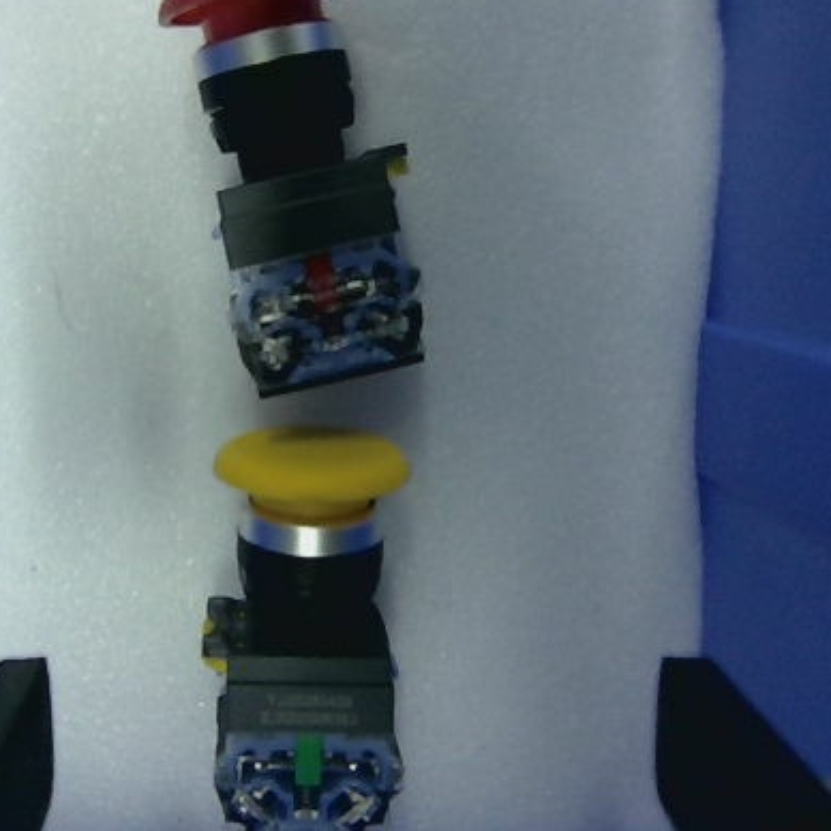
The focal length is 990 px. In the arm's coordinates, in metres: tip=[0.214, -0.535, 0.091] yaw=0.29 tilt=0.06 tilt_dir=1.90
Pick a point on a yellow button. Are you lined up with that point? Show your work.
Yellow button: at (303, 472)
Going straight down, the gripper lands at: (352, 607)
Offset right in the image ≈ -0.010 m
Offset up in the image ≈ 0.027 m
Image right, in the arm's axes = (cos(yaw), sin(yaw)) = (cos(0.29), sin(0.29)) = (0.958, 0.286)
Image up, in the arm's axes = (-sin(yaw), cos(yaw)) = (-0.286, 0.958)
Move = offset right · image right + offset up · image up = -0.010 · (0.958, 0.286) + 0.027 · (-0.286, 0.958) = (-0.017, 0.023) m
New position = tip + move = (0.214, -0.535) + (-0.017, 0.023) = (0.197, -0.512) m
Length of the move = √((-0.017)² + 0.023²) = 0.029 m
Lined up (within 0.02 m)? 0.029 ≥ 0.02, so no
